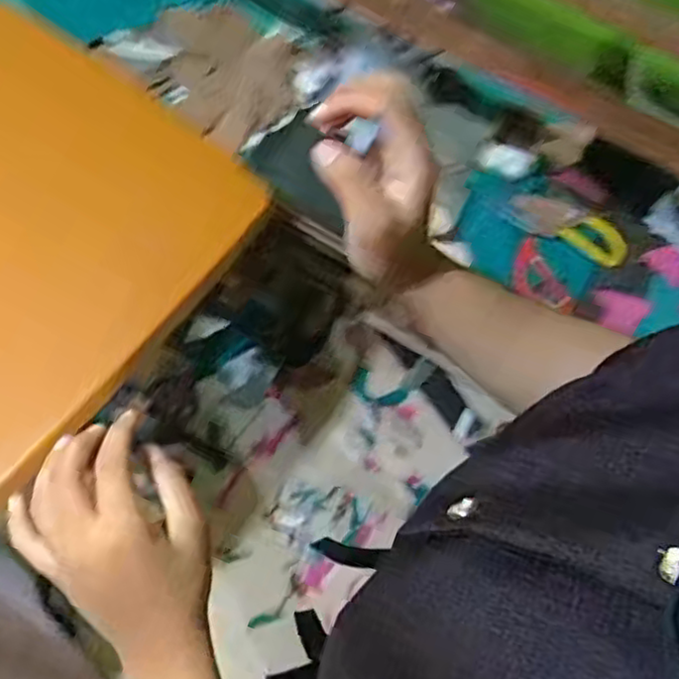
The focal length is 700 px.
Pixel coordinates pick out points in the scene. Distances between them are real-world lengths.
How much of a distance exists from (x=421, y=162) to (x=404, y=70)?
0.67 metres

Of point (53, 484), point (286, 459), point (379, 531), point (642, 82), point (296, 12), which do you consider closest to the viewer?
point (53, 484)

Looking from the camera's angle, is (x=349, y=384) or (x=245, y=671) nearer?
(x=245, y=671)

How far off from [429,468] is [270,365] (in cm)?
39.6

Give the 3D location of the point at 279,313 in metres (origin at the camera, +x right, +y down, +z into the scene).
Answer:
(-0.131, -0.054, 1.507)

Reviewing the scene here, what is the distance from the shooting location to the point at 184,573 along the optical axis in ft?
1.24

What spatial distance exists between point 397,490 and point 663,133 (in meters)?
0.88

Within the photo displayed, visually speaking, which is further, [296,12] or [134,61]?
[296,12]

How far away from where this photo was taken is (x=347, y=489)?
1404 mm

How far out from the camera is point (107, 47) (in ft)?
3.25

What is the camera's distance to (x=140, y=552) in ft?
1.15

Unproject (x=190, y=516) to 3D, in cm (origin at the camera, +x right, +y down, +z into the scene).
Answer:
(-8.3, 9.9, 38.7)

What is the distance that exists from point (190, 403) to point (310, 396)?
0.25m

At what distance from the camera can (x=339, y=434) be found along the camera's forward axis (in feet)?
4.75

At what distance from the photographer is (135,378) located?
1.42 metres

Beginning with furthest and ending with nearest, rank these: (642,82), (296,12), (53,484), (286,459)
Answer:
(286,459)
(296,12)
(642,82)
(53,484)

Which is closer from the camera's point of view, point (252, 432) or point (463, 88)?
point (463, 88)

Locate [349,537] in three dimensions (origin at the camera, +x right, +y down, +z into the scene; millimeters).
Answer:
(18, 378, 1333)

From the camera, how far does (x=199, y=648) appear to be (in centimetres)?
37.6

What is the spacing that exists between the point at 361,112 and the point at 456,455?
113.6 centimetres

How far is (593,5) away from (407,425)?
83.7 centimetres

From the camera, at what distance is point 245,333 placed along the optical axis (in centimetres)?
150.5

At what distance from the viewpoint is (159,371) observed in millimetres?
1445
